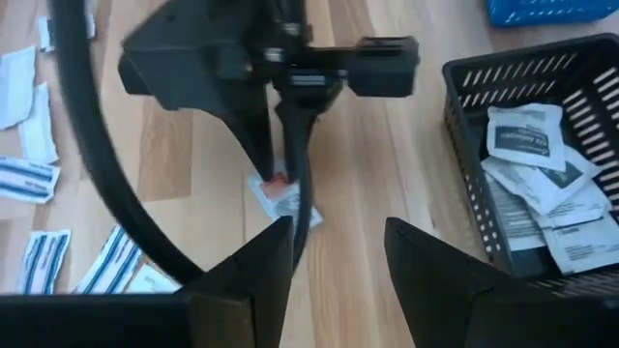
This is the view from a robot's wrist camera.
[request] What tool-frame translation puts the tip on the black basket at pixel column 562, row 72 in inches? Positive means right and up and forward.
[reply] 6.5, 1.8, 5.2
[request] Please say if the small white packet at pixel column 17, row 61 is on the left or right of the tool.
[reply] left
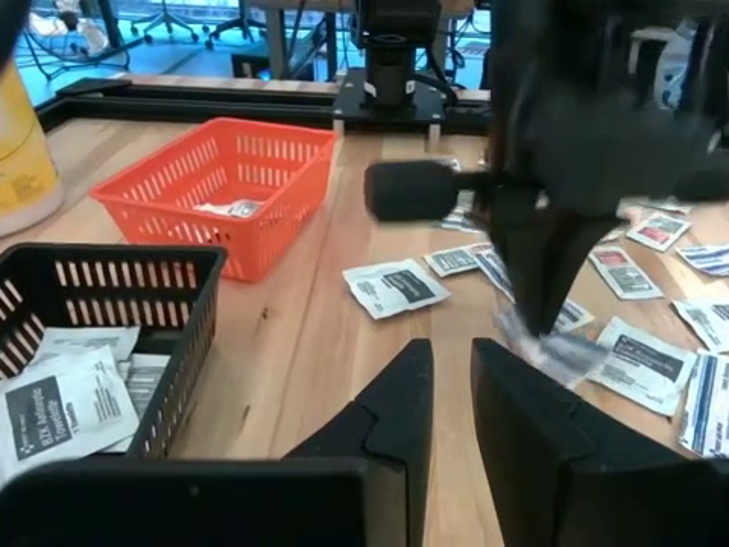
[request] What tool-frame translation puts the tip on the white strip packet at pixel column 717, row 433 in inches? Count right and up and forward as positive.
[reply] 5.7, -4.0, 4.2
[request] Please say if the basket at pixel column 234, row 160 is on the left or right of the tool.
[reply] left
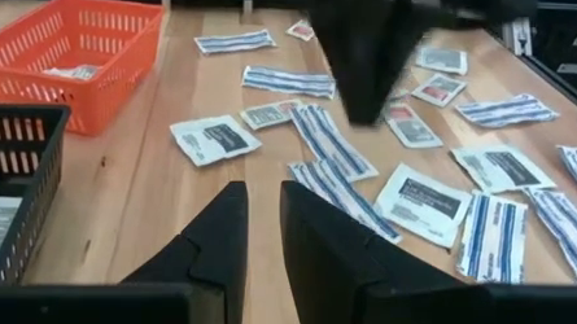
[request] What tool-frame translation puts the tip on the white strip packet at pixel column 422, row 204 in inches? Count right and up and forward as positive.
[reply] 4.7, -3.5, 6.0
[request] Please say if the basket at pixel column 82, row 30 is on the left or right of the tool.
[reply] left
